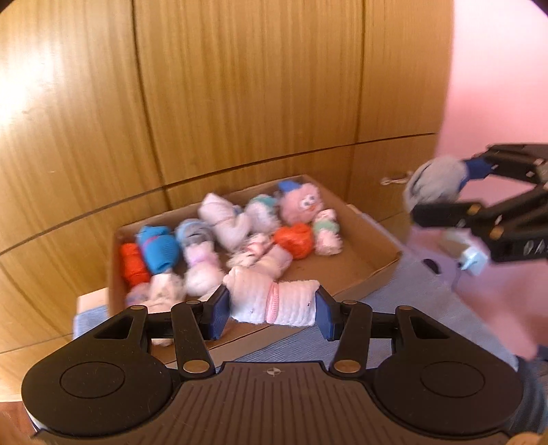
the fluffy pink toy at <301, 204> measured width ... 6.7 cm
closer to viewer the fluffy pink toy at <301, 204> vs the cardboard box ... the cardboard box
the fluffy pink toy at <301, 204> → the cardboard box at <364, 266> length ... 12.9 cm
